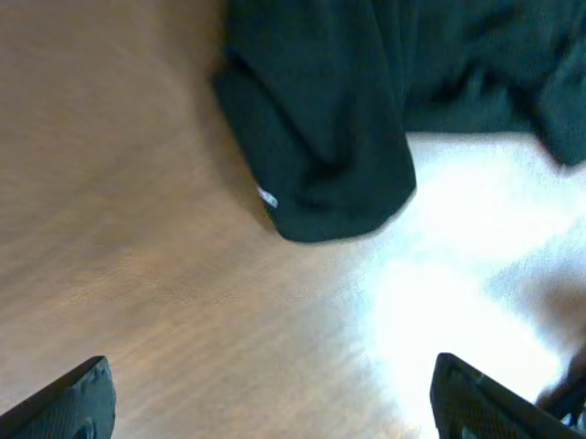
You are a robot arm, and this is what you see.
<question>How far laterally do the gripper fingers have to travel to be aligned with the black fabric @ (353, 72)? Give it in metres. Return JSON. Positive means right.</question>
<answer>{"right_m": 0.046}</answer>
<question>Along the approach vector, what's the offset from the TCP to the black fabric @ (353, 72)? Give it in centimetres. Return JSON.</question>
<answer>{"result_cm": 19.3}</answer>
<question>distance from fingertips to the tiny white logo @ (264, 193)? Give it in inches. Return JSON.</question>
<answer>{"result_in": 6.8}</answer>
